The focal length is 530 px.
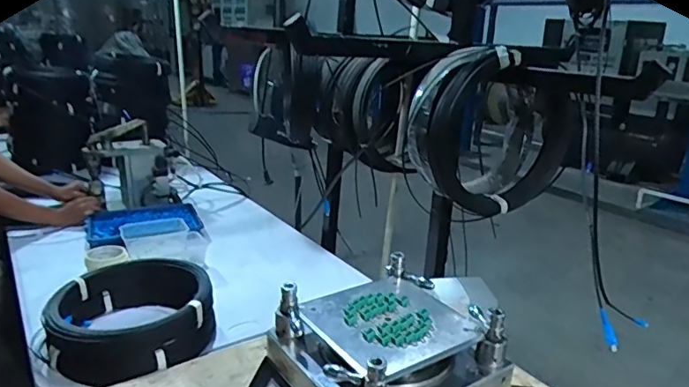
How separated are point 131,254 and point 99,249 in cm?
8.3

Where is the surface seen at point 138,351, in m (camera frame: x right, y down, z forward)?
(-0.375, 0.287, 0.965)

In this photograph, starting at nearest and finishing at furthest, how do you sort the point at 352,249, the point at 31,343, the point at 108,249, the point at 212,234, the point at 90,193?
the point at 31,343
the point at 108,249
the point at 212,234
the point at 90,193
the point at 352,249

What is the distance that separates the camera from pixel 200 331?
3.380ft

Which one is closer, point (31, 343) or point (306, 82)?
point (31, 343)

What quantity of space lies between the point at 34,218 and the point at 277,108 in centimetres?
87.6

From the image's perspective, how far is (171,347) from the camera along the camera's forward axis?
98.6 cm

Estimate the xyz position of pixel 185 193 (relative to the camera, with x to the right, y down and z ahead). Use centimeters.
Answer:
(-60.4, 0.0, 202.0)

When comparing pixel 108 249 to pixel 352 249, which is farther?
pixel 352 249

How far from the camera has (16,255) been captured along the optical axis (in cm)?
154.7

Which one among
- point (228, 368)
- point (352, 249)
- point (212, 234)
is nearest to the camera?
point (228, 368)

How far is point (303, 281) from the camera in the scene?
51.76 inches

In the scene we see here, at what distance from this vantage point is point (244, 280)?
1.32 metres

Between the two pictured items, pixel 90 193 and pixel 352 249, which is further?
pixel 352 249

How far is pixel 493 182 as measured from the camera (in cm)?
114.3

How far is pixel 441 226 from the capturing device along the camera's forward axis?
119.0cm

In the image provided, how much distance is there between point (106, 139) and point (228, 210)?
1.688 feet

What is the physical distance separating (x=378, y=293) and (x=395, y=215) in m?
0.72

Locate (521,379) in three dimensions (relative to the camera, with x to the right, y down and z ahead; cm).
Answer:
(32.0, 33.6, 96.0)

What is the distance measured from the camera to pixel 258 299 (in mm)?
1232

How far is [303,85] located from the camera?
4.214 feet

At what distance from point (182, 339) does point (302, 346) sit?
43.6cm

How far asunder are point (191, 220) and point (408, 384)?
130.3 cm
